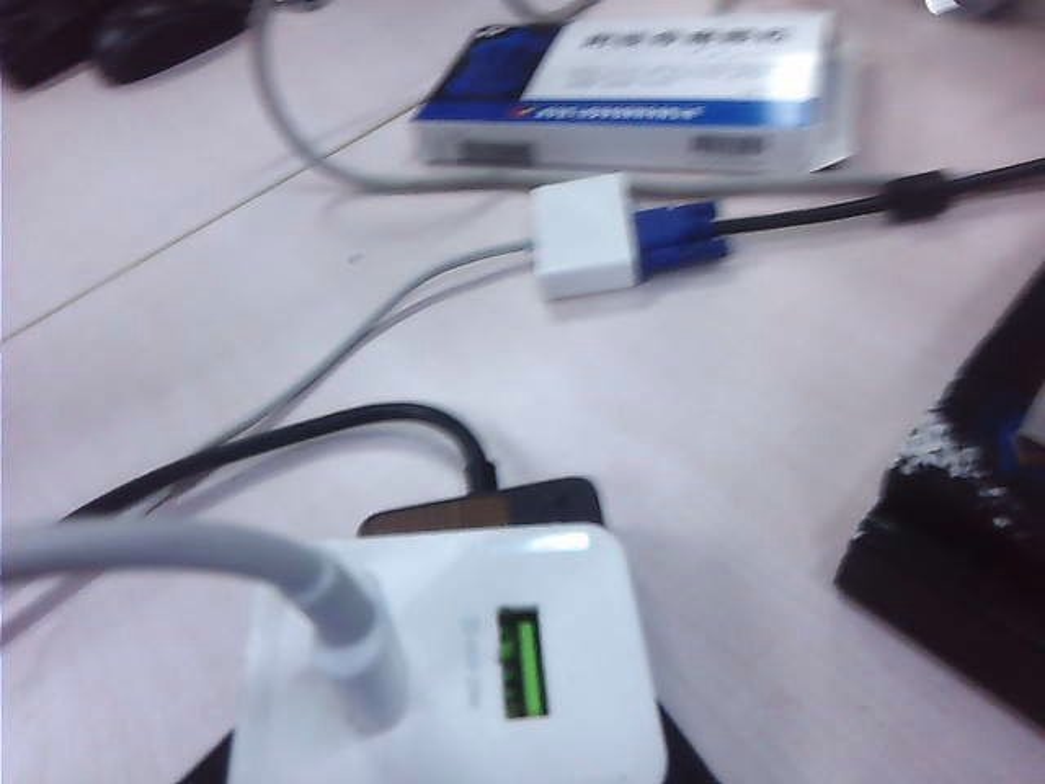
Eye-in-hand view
Q1. How long is the green-lit port in actual size (centimeters)? Reply in plain English.
A1. Judging from the image, the green-lit port is about 1.1 cm long.

Q2. Order the blue-and-white box and the green-lit port by distance to the camera: which is closest? Reply in plain English.
A2. Measured from the camera, the closer of the blue-and-white box and the green-lit port is the green-lit port.

